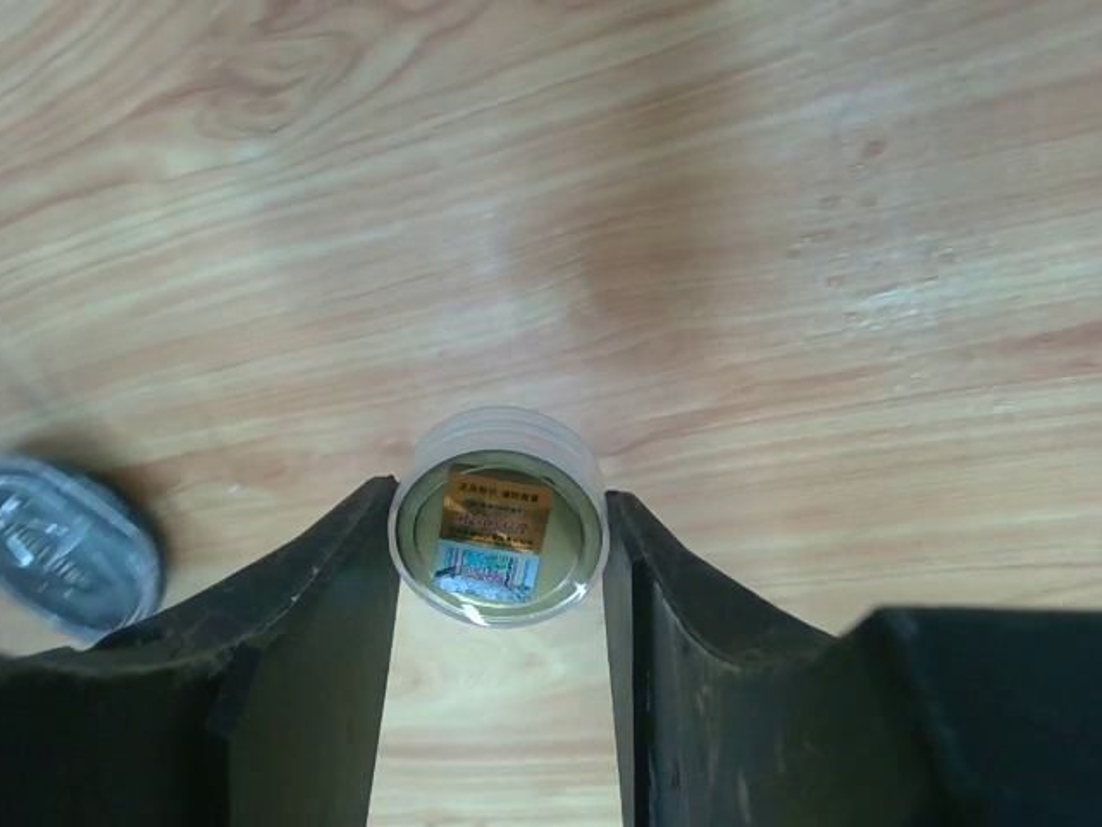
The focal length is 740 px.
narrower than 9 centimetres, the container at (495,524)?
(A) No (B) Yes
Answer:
(B)
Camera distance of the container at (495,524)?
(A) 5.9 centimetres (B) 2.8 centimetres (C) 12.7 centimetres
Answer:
(C)
